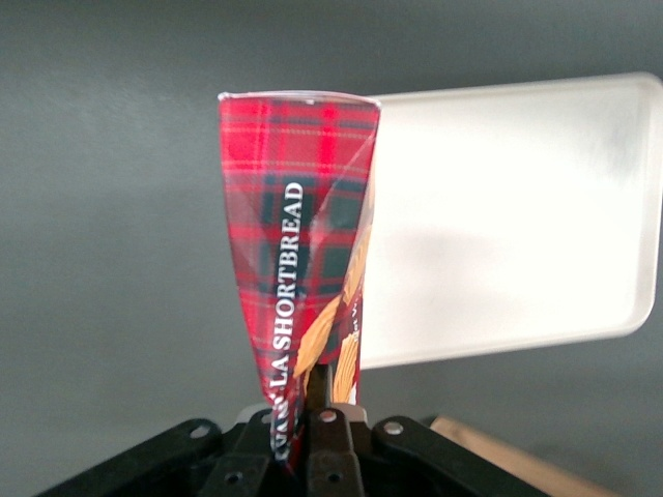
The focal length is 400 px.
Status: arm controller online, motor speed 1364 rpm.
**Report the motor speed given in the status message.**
The motor speed is 1364 rpm.

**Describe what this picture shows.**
A black gripper holds a red tartan package of shortbread above a grey surface, with a pale rectangular tray behind it.

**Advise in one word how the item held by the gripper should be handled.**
Gently

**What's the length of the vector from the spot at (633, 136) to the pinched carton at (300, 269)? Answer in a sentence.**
It comes to 45.6 cm.

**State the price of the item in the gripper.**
Can't tell from the photo

